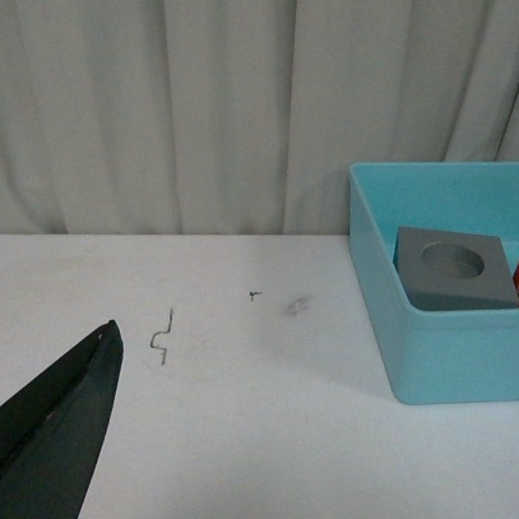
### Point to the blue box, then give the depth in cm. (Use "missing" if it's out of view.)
(464,355), 36.3 centimeters

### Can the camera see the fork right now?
no

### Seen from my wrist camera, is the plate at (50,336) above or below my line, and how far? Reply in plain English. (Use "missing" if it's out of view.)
missing

